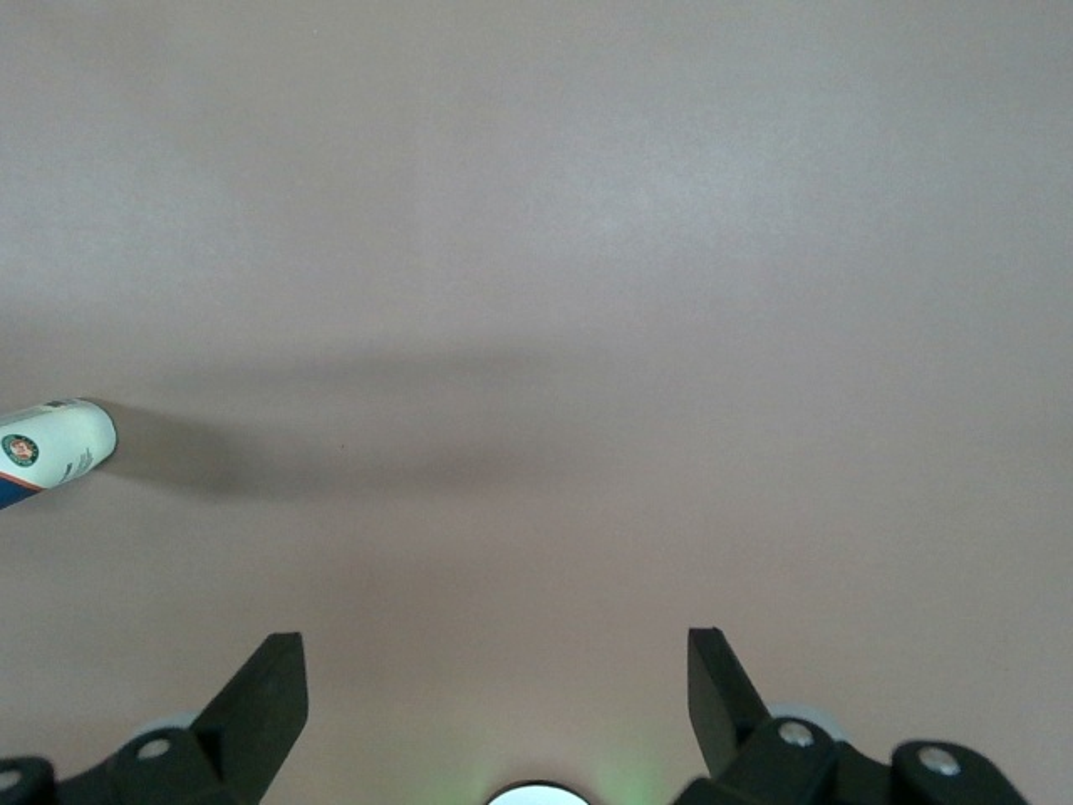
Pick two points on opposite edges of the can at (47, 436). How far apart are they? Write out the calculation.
Actual size ≈ 7.1 cm
Endpoints: (39, 406), (62, 484)
Size in the image = √((62 − 39)² + (484 − 406)²) = 81 px
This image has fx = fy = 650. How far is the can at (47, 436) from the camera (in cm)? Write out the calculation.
Depth = focal length × actual size / size in the image = 650 × 7.1 / 81 = 57.0 cm
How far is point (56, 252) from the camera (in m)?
0.599
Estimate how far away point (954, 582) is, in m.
0.632
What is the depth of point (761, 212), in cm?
56.7
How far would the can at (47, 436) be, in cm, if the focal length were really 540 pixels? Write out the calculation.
Depth = focal length × actual size / size in the image = 540 × 7.1 / 81 = 47.3 cm
